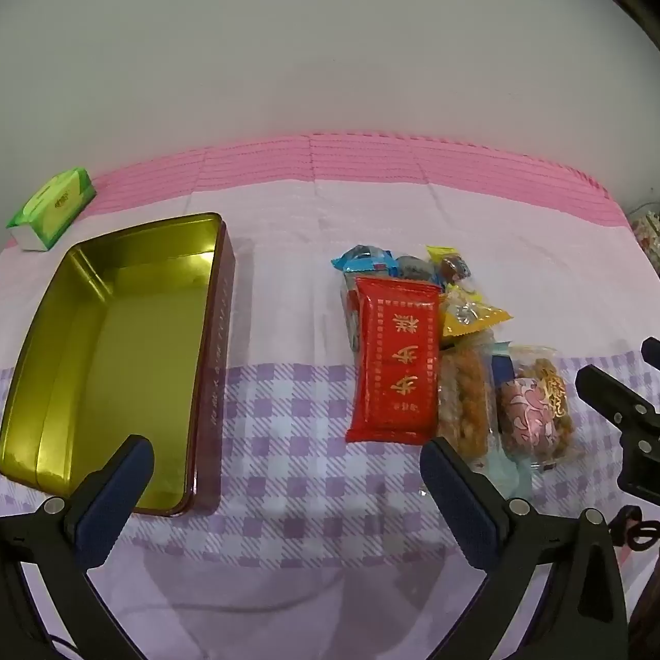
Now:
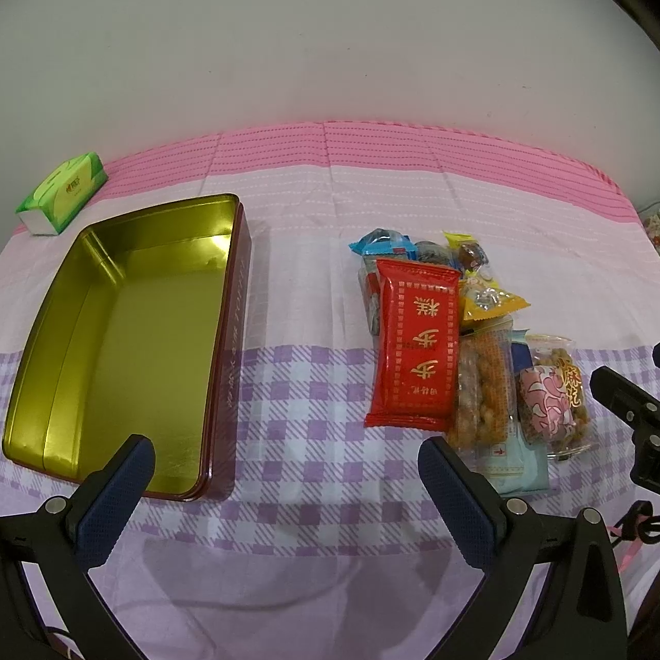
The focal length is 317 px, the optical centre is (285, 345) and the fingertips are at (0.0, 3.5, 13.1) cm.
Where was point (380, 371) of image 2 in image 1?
[361, 388]
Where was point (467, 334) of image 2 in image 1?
[448, 349]
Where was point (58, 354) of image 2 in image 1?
[49, 370]
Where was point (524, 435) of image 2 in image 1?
[505, 447]
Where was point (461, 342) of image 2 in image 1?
[441, 357]
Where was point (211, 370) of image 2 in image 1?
[195, 385]
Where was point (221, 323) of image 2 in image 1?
[204, 341]
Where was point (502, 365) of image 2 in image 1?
[483, 379]
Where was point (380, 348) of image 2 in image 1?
[360, 365]
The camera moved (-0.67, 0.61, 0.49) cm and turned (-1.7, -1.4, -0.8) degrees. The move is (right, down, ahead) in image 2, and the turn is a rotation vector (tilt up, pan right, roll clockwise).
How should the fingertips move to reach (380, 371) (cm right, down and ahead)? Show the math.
Same point in image 1: (361, 388)
Lens distortion: too large to triangulate
Depth ≈ 18.7 cm
Right of the camera ≈ 5.9 cm
Down from the camera ≈ 1.6 cm
From the fingertips = (right, down, depth) - fingertips = (5.9, 1.6, 18.7) - (0.0, 3.5, 13.1) = (5.9, -1.9, 5.6) cm
Between the fingers? no
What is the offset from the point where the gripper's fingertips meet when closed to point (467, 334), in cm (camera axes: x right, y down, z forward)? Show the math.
Same point in image 1: (448, 349)
Lens distortion: too large to triangulate
Depth ≈ 18.6 cm
Right of the camera ≈ 12.2 cm
Down from the camera ≈ -0.7 cm
From the fingertips = (right, down, depth) - fingertips = (12.2, -0.7, 18.6) - (0.0, 3.5, 13.1) = (12.2, -4.2, 5.5) cm
Between the fingers? no
